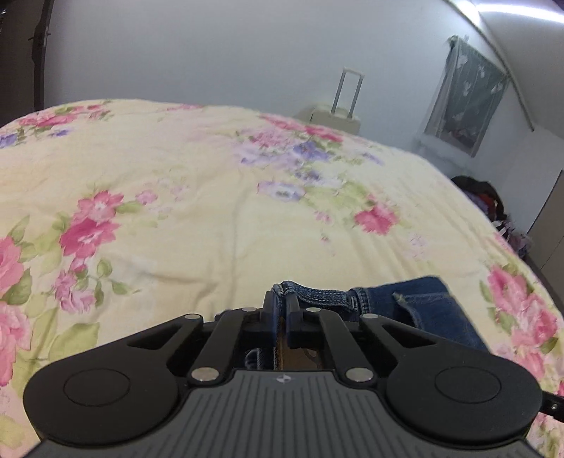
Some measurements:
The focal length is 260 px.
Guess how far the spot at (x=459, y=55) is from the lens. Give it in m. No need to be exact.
Around 1.52 metres

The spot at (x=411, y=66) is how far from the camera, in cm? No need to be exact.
Around 161 centimetres

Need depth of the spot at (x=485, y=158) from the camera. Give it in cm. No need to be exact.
Around 219 centimetres

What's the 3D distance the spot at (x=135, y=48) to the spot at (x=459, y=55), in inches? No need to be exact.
Around 105 inches

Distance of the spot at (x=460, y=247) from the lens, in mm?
Around 427 millimetres

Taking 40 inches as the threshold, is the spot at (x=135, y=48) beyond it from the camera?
Yes

